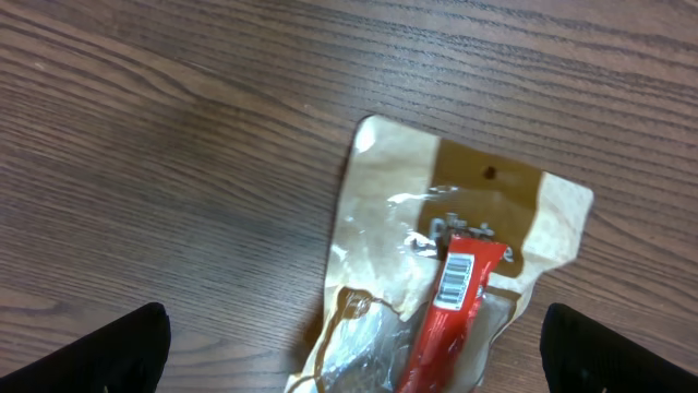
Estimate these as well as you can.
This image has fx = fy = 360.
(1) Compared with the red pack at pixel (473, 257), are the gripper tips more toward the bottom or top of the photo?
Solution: Bottom.
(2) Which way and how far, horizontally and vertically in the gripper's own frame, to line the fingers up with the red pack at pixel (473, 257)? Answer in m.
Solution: 0.068 m right, 0.042 m down.
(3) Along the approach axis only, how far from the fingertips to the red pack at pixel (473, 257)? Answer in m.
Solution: 0.089 m.
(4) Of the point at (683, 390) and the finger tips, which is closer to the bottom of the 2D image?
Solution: The point at (683, 390).
